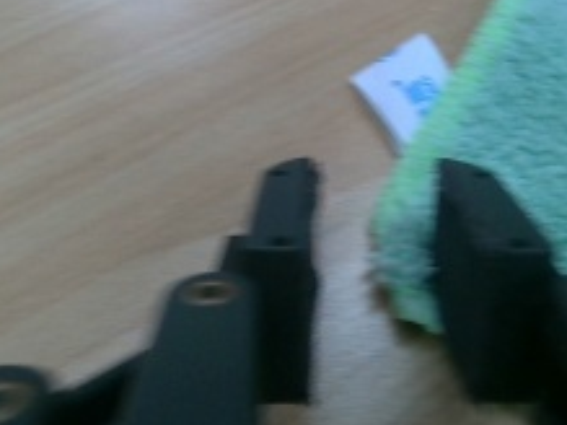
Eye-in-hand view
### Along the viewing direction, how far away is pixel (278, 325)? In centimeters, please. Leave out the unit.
8.0

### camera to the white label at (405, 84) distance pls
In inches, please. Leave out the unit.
5.2

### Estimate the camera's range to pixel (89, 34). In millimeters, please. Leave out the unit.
141

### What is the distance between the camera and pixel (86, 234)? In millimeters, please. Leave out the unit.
115

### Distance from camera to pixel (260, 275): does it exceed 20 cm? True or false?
false

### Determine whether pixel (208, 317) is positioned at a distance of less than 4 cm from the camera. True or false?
false

